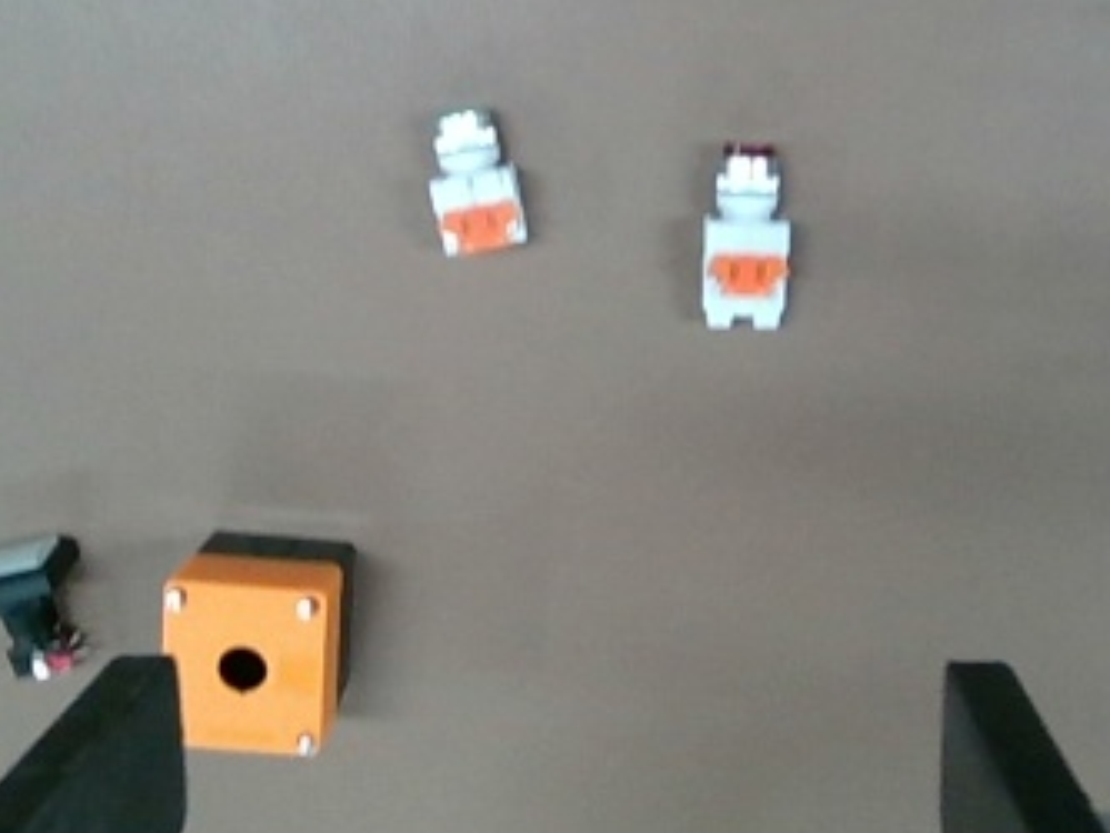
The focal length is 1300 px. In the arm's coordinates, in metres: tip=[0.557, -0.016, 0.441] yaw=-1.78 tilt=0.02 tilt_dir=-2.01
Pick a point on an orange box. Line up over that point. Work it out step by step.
Orange box: at (258, 608)
Spot straight below the gripper: (604, 292)
Gap right in the image ≈ -0.154 m
Gap up in the image ≈ -0.129 m
Image right, in the arm's axes = (cos(yaw), sin(yaw)) = (cos(-1.78), sin(-1.78)) = (-0.208, -0.978)
Image up, in the arm's axes = (-sin(yaw), cos(yaw)) = (0.978, -0.208)
Move = gap right * image right + gap up * image up = -0.154 * (-0.208, -0.978) + (-0.129) * (0.978, -0.208) = (-0.094, 0.177) m
New position = tip + move = (0.557, -0.016) + (-0.094, 0.177) = (0.463, 0.161) m
Distance to move = sqrt((-0.094)^2 + 0.177^2) = 0.200 m
Lined up before the move (within 0.02 m)? 0.200 >= 0.02, so no
